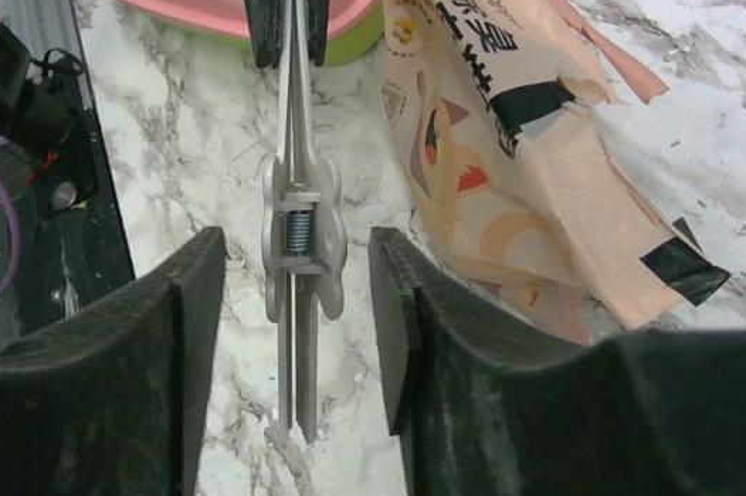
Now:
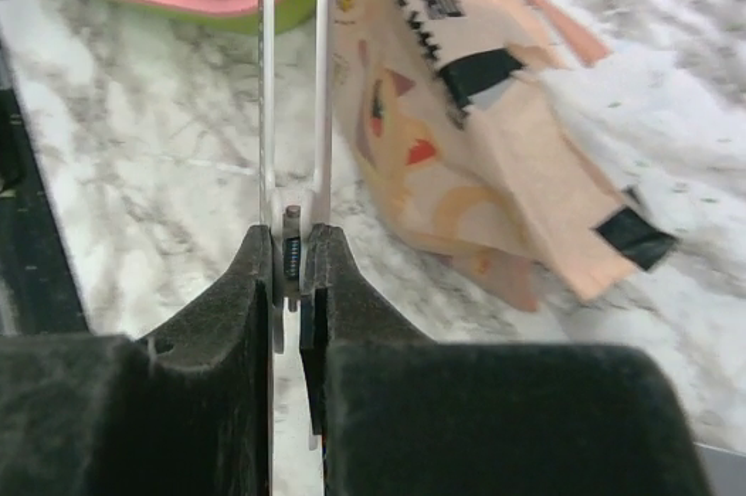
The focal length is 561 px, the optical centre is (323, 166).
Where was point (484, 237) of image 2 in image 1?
[532, 264]
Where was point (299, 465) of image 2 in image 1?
[340, 485]
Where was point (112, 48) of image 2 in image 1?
[185, 74]
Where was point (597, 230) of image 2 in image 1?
[643, 259]
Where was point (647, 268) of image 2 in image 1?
[697, 302]
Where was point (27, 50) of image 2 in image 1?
[108, 74]
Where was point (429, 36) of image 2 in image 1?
[482, 67]
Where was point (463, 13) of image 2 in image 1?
[516, 47]
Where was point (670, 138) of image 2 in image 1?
[734, 179]
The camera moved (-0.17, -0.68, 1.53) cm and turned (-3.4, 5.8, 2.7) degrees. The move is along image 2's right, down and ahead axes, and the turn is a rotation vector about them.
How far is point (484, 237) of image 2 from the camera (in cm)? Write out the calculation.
Match in image 1: (532, 264)
Lens distortion: small
With the camera's turn undone = (532, 264) rotated by (3.4, -5.8, -2.7) degrees = (472, 219)
Parallax in y = 219 - 237 = -18 px
Pixels from centre = 219 - 166 = 53 px
Depth = (focal length × move down - pixels from centre × move ahead) / parallax = (561 × (-0.68) - 53 × 1.53) / (-18) = (-381.48 - 81.09) / (-18) = -462.57 / (-18) = 25.7 cm
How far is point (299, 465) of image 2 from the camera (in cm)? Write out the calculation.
Match in image 1: (340, 485)
Lens distortion: small
With the camera's turn undone = (340, 485) rotated by (3.4, -5.8, -2.7) degrees = (297, 443)
Parallax in y = 443 - 465 = -22 px
Pixels from centre = 443 - 166 = 277 px
Depth = (focal length × move down - pixels from centre × move ahead) / parallax = (561 × (-0.68) - 277 × 1.53) / (-22) = (-381.48 - 423.81) / (-22) = -805.29 / (-22) = 36.6 cm
